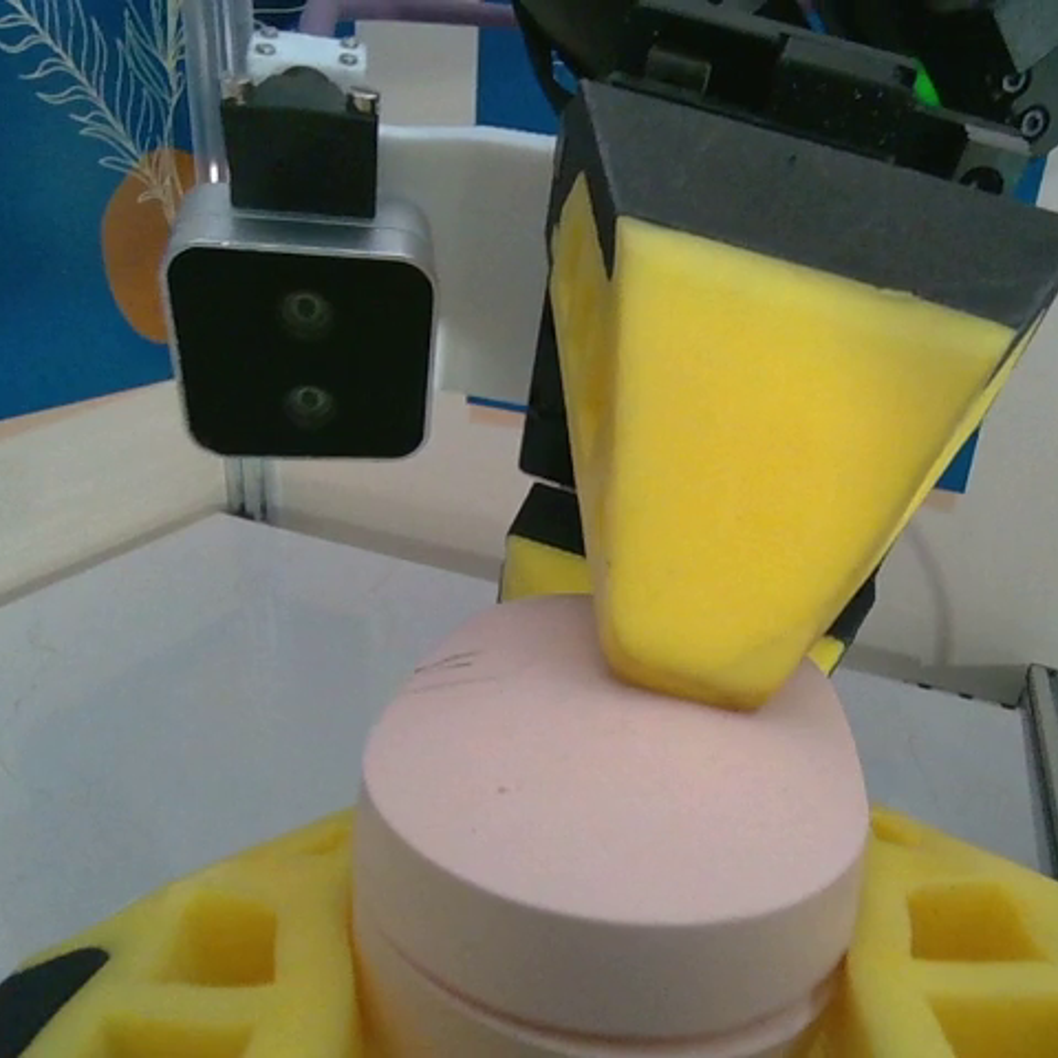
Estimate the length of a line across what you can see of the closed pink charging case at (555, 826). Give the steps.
Physical span: about 3.5 cm
Edges: (355, 826), (867, 826)
Span in the image = 867 - 355 = 512 px
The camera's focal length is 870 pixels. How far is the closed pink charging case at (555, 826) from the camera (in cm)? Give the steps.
Depth = focal length * physical span / span in the image = 870 * 3.5 / 512 = 5.9 cm
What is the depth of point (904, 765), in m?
0.54
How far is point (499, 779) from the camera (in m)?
0.06
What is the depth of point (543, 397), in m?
0.15
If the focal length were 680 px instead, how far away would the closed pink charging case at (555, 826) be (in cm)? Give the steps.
Depth = focal length * physical span / span in the image = 680 * 3.5 / 512 = 4.6 cm
